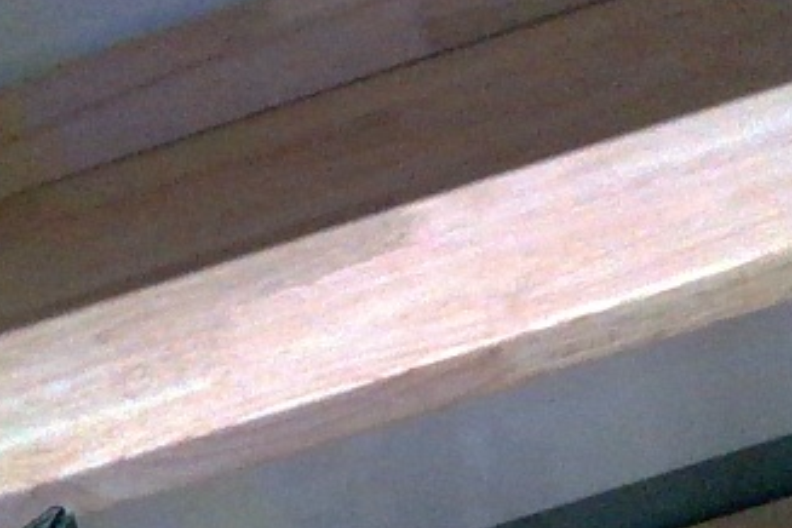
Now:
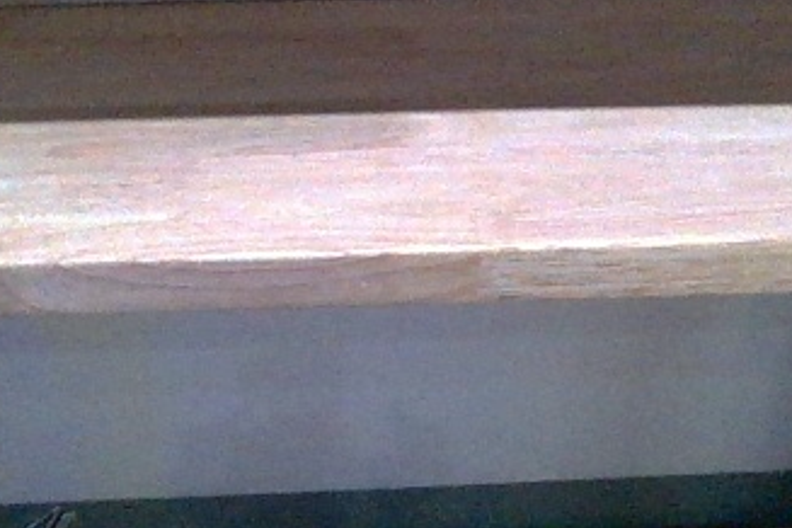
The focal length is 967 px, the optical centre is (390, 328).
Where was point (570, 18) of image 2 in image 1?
[544, 49]
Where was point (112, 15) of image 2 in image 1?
[124, 172]
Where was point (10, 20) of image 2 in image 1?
[36, 203]
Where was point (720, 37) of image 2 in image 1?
[693, 28]
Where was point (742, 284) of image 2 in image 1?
[757, 302]
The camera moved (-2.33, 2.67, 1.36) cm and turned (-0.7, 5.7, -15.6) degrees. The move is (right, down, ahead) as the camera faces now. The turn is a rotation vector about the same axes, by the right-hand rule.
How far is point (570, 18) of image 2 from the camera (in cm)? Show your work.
Match in image 1: (544, 49)
Lens distortion: small
Without the rotation = (544, 49) rotated by (0.7, -5.7, 15.6) degrees = (518, 79)
Parallax in y = 79 − 18 = 61 px
Pixels from centre = 79 − 328 = -249 px
Depth = (focal length × move down − pixels from centre × move ahead) ÷ parallax = (967 × 2.67 − (-249) × 1.36) ÷ 61 = (2581.89 − (-338.64)) ÷ 61 = 2920.53 ÷ 61 = 47.9 cm
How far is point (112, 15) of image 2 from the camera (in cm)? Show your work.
Match in image 1: (124, 172)
Lens distortion: small
Without the rotation = (124, 172) rotated by (0.7, -5.7, 15.6) degrees = (74, 74)
Parallax in y = 74 − 15 = 59 px
Pixels from centre = 74 − 328 = -254 px
Depth = (focal length × move down − pixels from centre × move ahead) ÷ parallax = (967 × 2.67 − (-254) × 1.36) ÷ 59 = (2581.89 − (-345.44)) ÷ 59 = 2927.33 ÷ 59 = 49.6 cm
